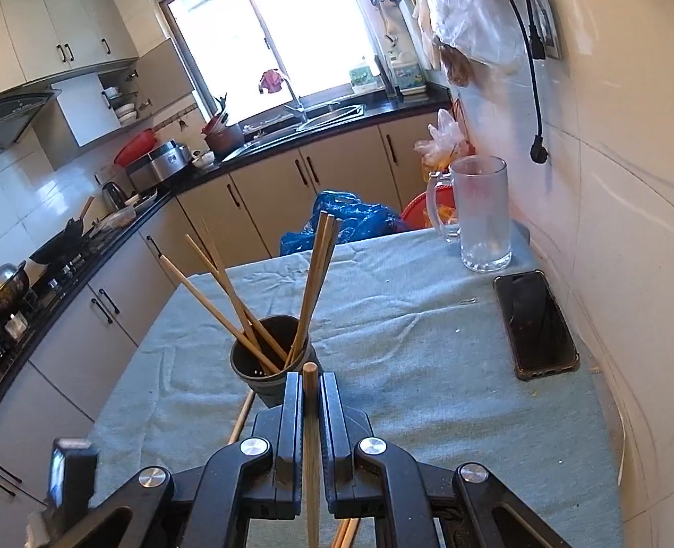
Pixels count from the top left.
Input: Depth estimate for the surface at (526,293), please. [millimetres] Reply in plain English.
Output: About 373 mm.
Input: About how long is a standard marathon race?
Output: About 42.2 kilometres
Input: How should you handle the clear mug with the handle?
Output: Gently, by its handle, keeping it upright
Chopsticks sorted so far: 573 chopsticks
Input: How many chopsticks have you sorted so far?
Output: I have sorted 573 chopsticks so far.
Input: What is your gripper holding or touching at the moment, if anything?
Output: It is holding a thin wooden stick that looks like a chopstick.
Input: From where the camera sits, does the chopstick @ (310,461) lie nearer than the cloth @ (417,334)?
Output: yep
Input: quick q: the surface at (318,231) farther from cam than the black phone @ (536,323)?
Output: nope
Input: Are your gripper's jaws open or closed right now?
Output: They are closed, with only a thin gap between them.
